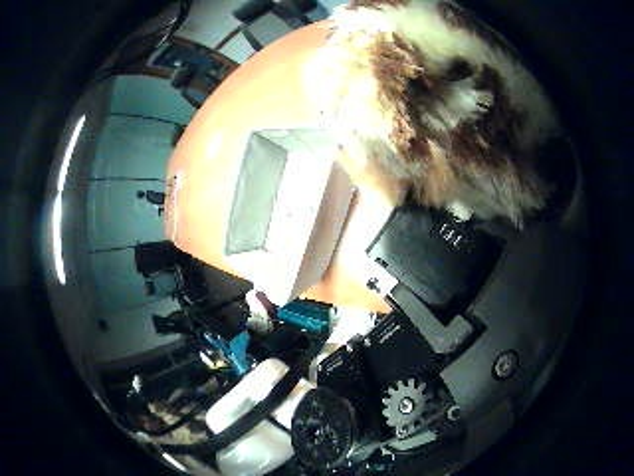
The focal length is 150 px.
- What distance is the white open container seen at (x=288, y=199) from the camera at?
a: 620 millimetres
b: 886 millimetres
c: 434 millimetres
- c
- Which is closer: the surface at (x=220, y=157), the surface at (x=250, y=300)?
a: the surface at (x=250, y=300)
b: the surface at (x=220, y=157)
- b
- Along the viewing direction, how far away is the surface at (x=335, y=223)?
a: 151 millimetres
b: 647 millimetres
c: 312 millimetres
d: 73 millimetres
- c
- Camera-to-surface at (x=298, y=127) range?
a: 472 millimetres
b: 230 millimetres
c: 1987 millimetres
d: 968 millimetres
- b
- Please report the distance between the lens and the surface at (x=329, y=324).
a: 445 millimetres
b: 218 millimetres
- a
